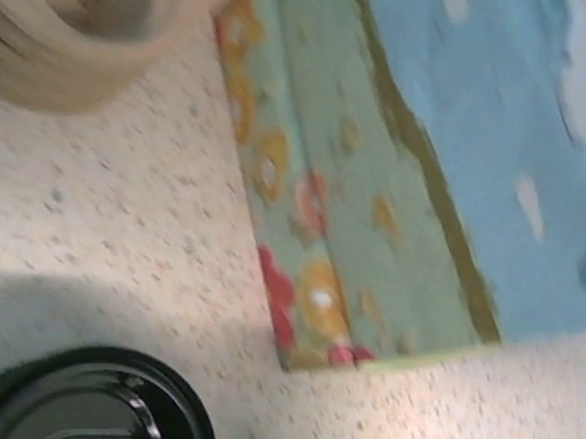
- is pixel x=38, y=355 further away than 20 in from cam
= No.
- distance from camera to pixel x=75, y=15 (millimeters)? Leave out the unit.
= 257
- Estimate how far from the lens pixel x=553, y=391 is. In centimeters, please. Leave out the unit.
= 45.8
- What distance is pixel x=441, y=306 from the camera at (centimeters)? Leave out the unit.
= 23.8
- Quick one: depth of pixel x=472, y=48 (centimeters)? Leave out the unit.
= 20.9
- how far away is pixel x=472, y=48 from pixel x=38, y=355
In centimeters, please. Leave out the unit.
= 20.8
